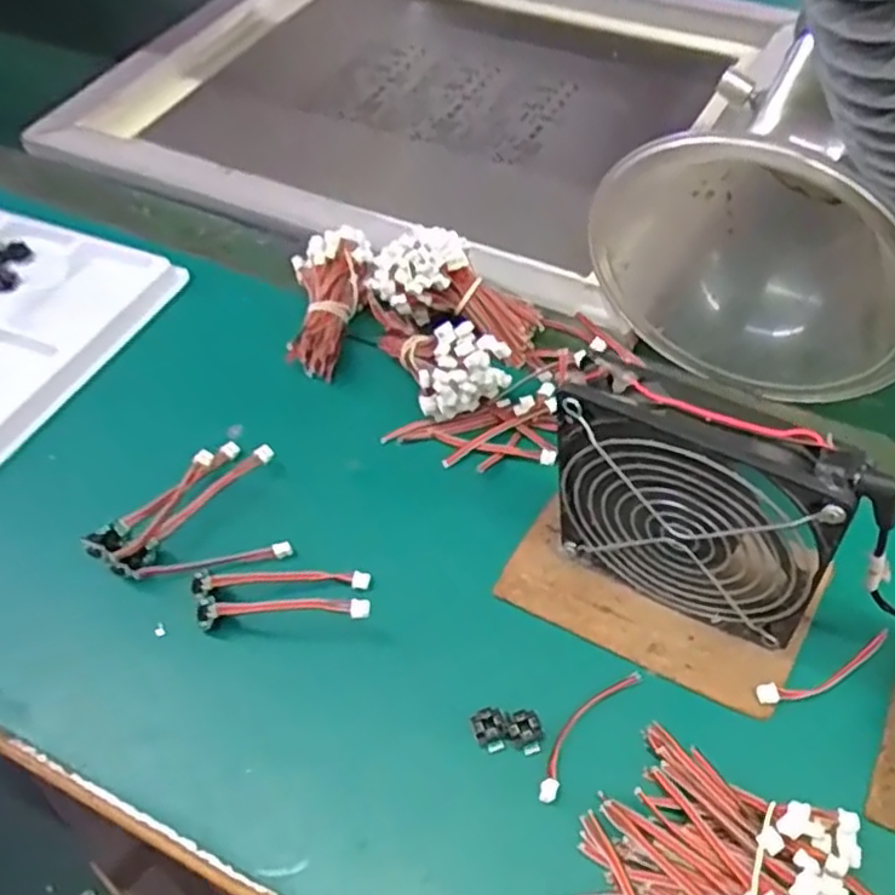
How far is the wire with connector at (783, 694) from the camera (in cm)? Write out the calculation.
Opposite edges: (756, 698), (885, 641)
Physical size ≈ 6.5 cm
Size in pixels = √((885 − 756)² + (698 − 641)²) = 141 px
Focal length ≈ 790 px
Depth = focal length × physical size / size in pixels = 790 × 6.5 / 141 = 36.4 cm
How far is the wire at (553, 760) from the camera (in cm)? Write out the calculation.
Opposite edges: (634, 672), (541, 803)
Physical size ≈ 7.1 cm
Size in pixels = √((634 − 541)² + (803 − 672)²) = 161 px
Depth = focal length × physical size / size in pixels = 790 × 7.1 / 161 = 34.8 cm
